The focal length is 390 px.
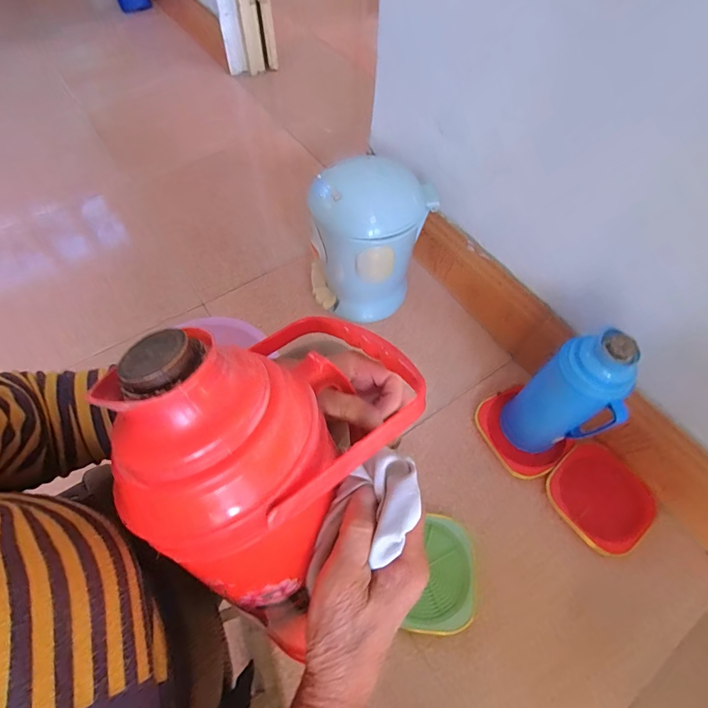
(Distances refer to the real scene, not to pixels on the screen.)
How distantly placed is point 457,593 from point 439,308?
2.077 feet

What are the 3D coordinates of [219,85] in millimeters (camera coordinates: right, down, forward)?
(-548, -1098, 1606)

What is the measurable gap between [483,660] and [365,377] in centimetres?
66.6

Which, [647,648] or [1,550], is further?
[647,648]

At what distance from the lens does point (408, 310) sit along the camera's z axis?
3.442 feet

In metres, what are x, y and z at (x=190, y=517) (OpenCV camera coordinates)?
(-0.094, 0.094, 0.227)

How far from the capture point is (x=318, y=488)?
0.250 m

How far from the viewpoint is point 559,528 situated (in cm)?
81.6

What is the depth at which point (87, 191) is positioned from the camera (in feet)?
5.008

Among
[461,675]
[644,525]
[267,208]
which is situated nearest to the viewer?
[461,675]

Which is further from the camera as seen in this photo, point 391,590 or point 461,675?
point 461,675

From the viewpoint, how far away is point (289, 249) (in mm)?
1256

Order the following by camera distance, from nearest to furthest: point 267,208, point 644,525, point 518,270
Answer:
point 644,525 < point 518,270 < point 267,208

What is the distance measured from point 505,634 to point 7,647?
79.3cm

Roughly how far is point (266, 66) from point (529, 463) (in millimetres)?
1853

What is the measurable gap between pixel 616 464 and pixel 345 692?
0.851 m

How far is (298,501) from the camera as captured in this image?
24.2 centimetres

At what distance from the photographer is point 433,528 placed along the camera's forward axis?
2.640ft

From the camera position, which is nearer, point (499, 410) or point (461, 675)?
point (461, 675)

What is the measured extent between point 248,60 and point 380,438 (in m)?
1.931

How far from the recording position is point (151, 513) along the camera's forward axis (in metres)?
0.236

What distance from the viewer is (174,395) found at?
214 millimetres

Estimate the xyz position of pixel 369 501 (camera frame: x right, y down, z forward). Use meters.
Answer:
(0.011, 0.101, 0.270)
